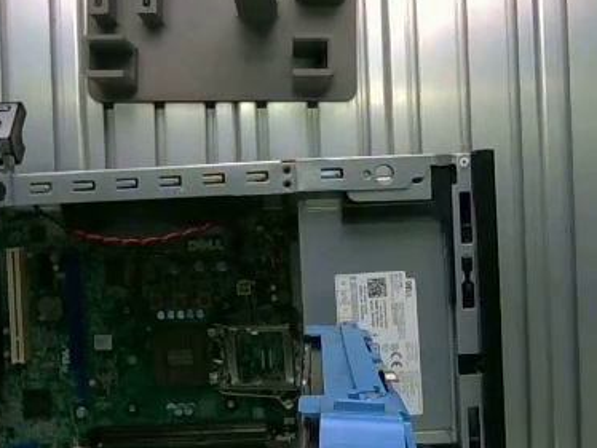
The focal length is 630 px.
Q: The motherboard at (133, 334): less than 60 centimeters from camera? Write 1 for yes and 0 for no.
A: 1
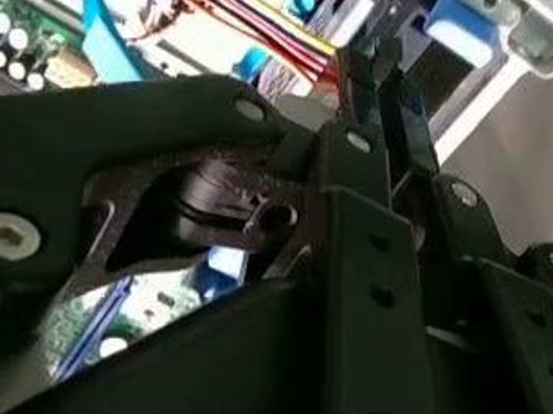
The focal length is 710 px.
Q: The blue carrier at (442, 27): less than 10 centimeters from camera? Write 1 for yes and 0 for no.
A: 0
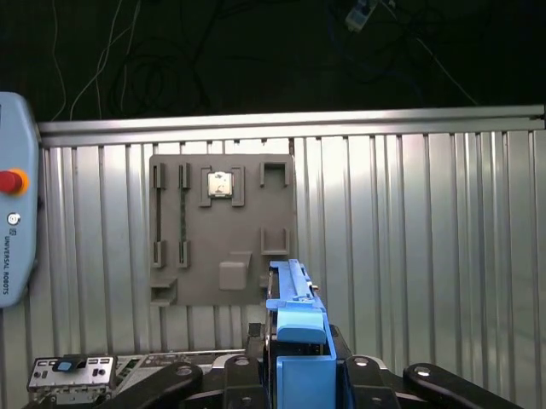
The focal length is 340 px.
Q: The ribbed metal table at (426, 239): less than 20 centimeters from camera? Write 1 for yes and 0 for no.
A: 0
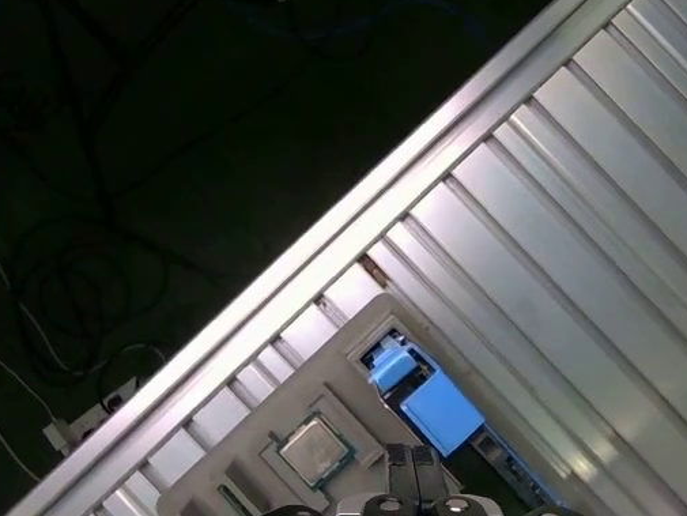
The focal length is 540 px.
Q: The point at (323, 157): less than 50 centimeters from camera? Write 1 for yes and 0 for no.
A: 0
